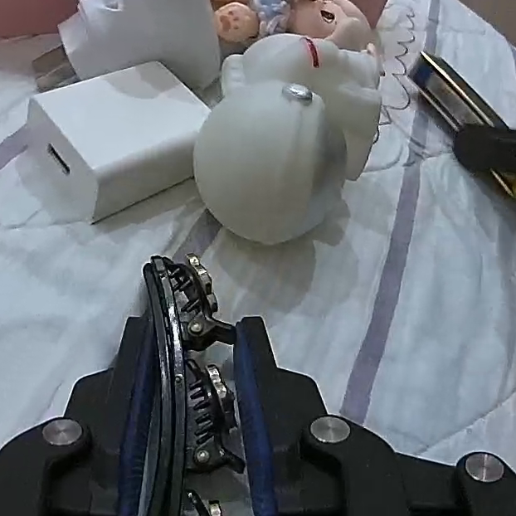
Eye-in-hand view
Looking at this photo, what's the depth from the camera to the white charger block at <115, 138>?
14.3 centimeters
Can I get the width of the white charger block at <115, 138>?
5.3 centimeters
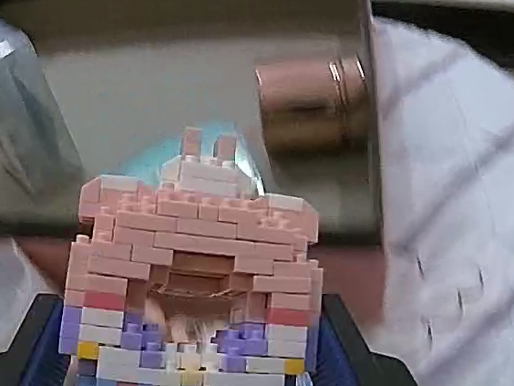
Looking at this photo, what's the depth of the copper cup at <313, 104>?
26.1 centimeters
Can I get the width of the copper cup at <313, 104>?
5.2 centimeters
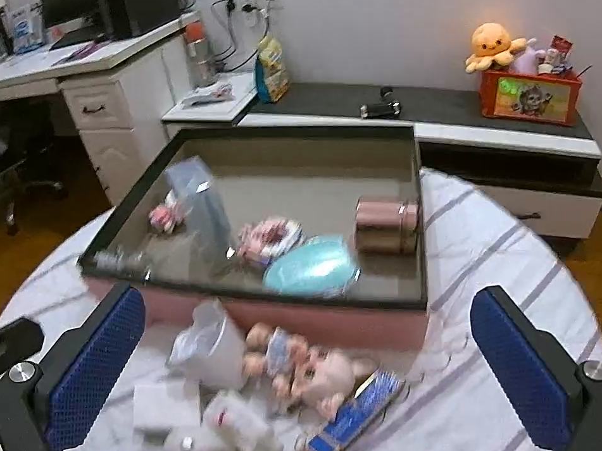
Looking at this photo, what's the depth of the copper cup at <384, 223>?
31.7 centimeters
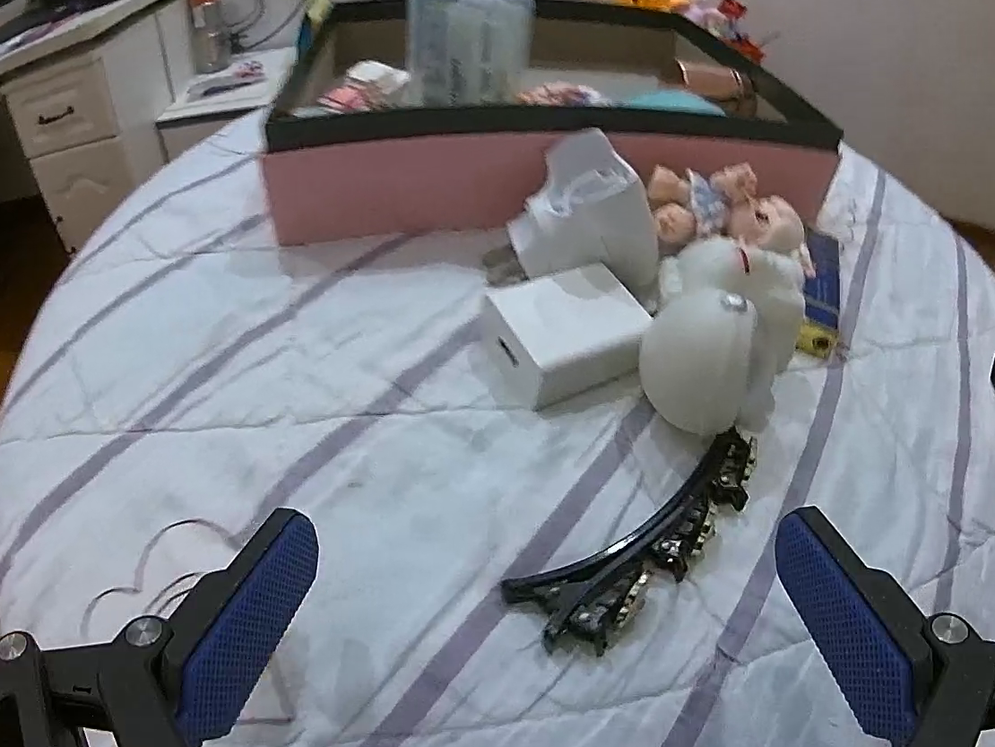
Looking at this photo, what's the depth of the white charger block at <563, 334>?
17.7 centimeters
